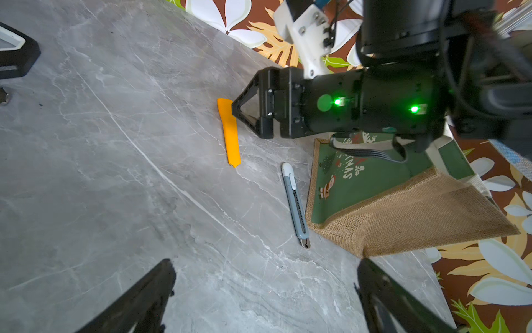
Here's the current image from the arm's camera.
Prompt: From the camera's point of view, which way should the gripper move to reach the pouch, left or right? Format: JSON
Response: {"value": "right"}

Prompt: If a spotlight crossed the photo starting at the left edge, would it light the pouch after or before lighting the centre? Format: JSON
Response: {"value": "after"}

